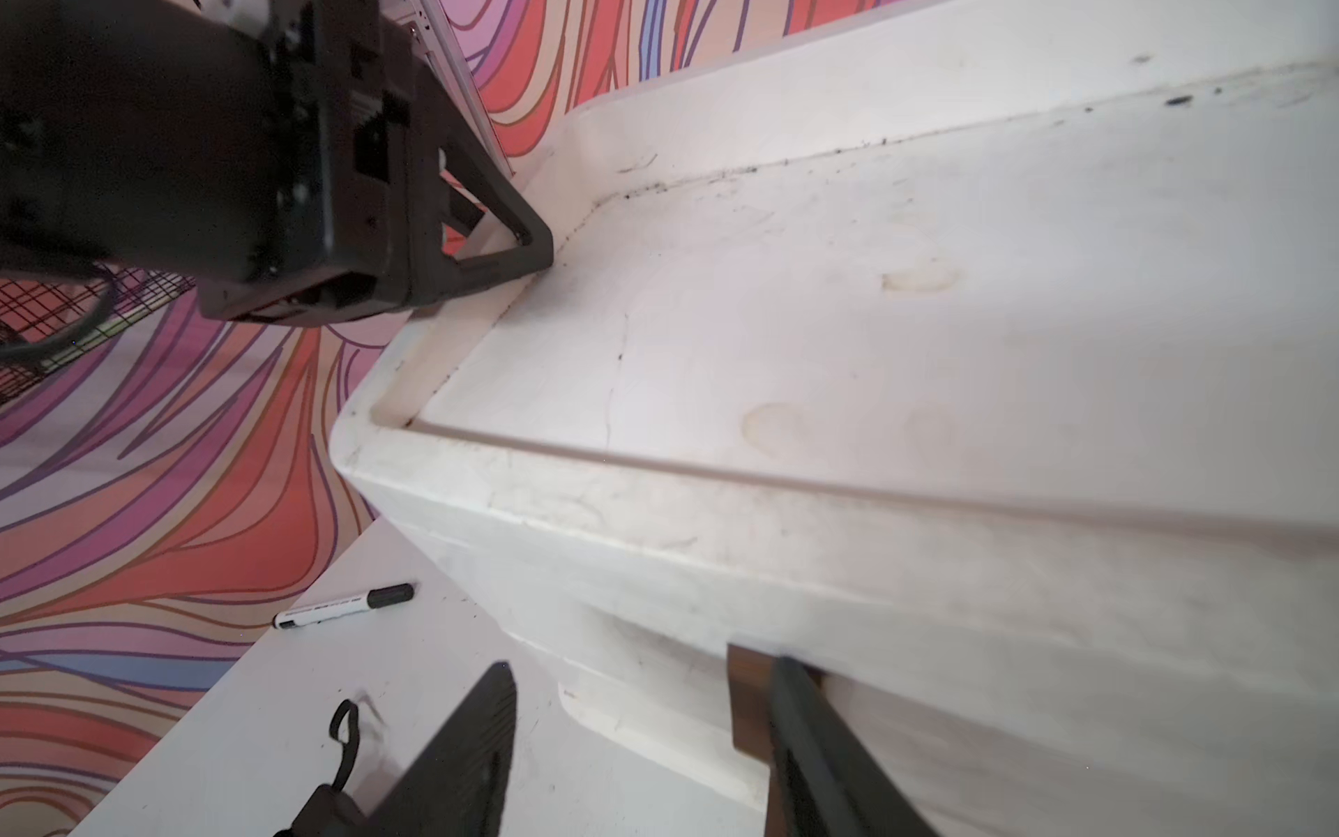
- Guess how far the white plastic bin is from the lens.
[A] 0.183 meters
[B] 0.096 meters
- B
